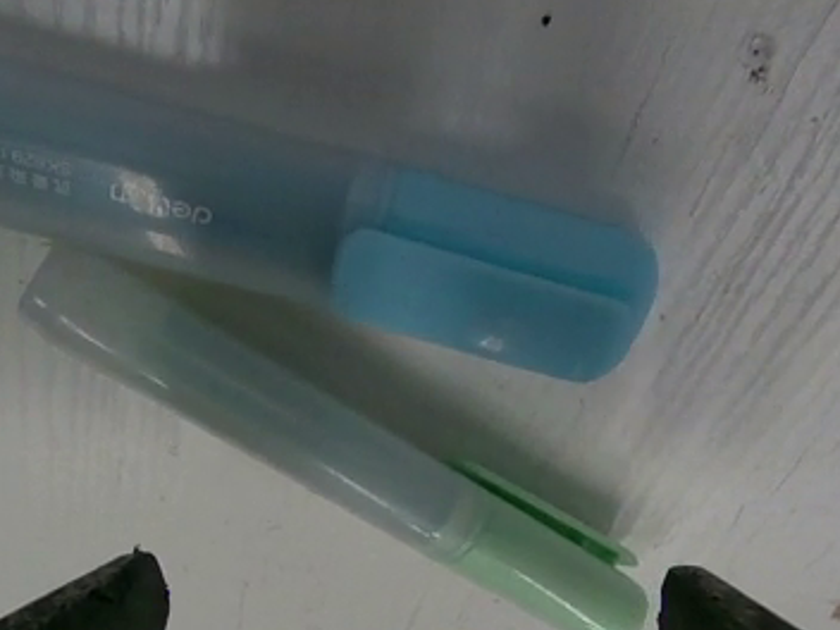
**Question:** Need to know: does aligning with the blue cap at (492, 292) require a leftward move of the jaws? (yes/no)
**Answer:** No.

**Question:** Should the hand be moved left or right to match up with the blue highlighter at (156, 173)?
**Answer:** Left.

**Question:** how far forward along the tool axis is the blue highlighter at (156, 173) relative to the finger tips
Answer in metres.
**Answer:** ~0.019 metres.

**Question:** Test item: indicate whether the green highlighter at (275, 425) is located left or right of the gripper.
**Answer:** Left.

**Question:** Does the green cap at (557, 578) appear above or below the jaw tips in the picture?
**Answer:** Below.

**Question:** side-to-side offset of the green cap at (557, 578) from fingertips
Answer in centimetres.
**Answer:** Right 2.8 centimetres.

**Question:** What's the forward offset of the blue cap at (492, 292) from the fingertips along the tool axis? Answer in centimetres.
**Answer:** ~1.0 centimetres.

